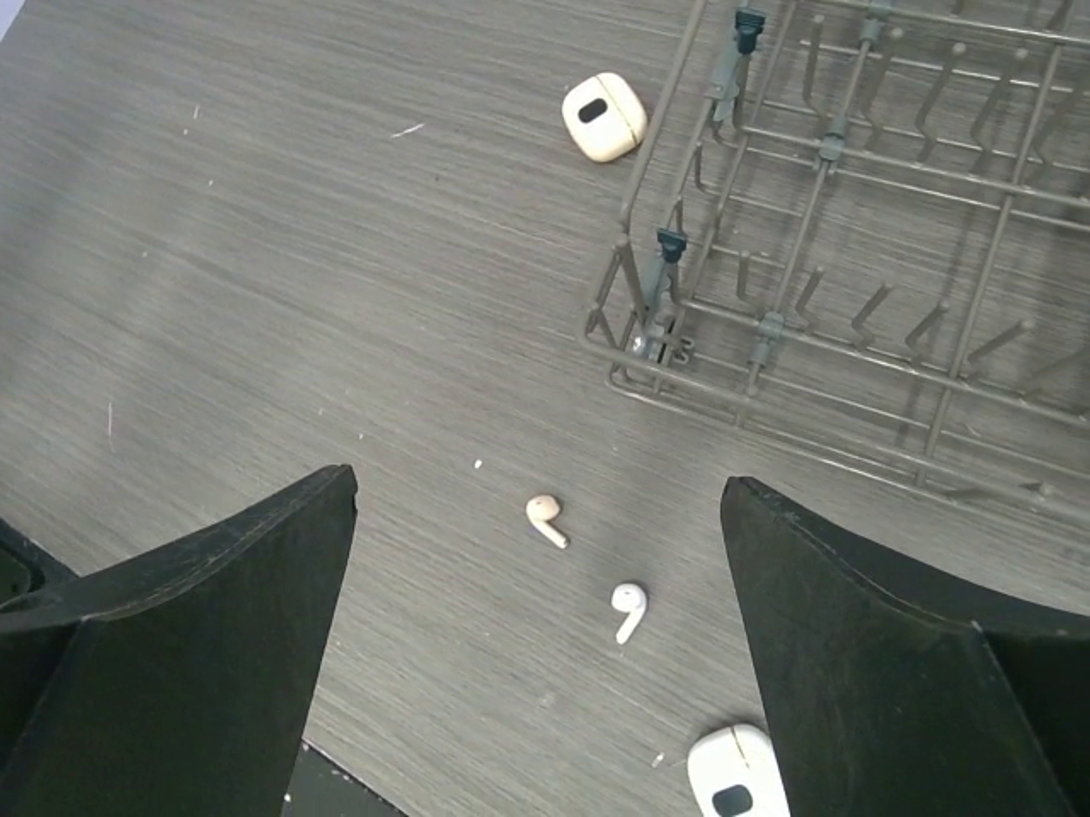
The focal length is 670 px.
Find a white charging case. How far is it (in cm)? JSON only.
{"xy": [603, 111], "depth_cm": 39.8}
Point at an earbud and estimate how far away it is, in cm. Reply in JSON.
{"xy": [631, 599], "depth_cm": 34.9}
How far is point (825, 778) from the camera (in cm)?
9.4
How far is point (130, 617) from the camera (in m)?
0.070
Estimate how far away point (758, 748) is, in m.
0.312
